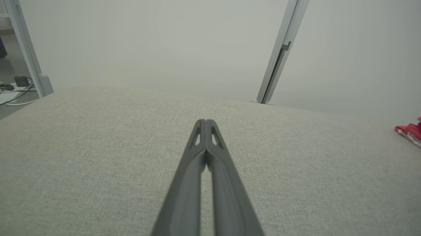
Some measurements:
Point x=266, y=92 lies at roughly 28.6 inches from the camera.
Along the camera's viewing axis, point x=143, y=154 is 8.9 inches out.
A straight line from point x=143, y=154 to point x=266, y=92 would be 24.7 inches long.
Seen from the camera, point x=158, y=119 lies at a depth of 11.7 inches.
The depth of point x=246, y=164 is 9.1 inches.
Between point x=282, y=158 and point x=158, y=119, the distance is 8.7 inches.
